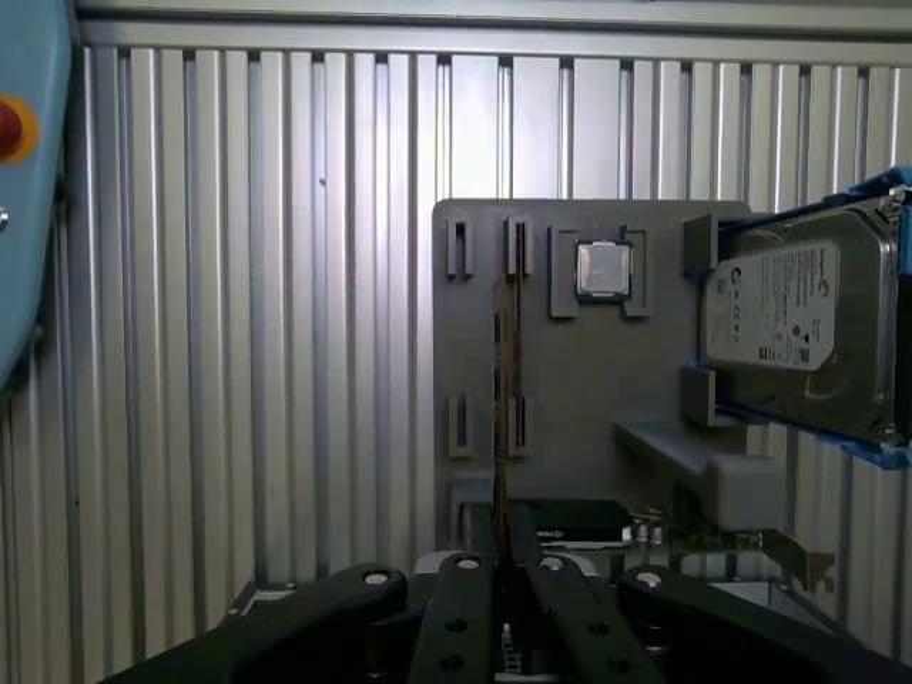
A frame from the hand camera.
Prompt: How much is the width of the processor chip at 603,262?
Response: 0.033 metres

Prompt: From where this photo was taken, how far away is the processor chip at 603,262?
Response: 0.346 metres

